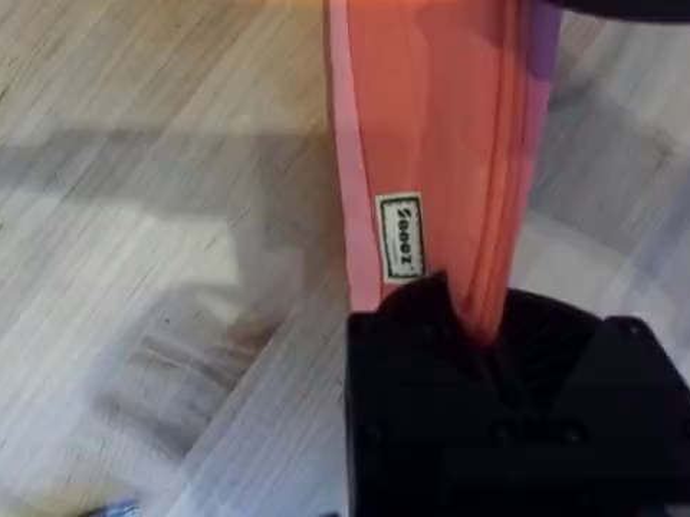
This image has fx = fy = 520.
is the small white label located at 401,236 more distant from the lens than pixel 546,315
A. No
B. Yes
B
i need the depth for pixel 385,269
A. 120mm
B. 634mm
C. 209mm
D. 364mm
C
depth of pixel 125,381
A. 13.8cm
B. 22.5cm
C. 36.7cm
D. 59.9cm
B
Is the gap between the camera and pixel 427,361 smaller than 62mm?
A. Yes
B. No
B
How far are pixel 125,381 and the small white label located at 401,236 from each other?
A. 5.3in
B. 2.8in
A
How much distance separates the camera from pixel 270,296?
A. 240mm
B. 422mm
A
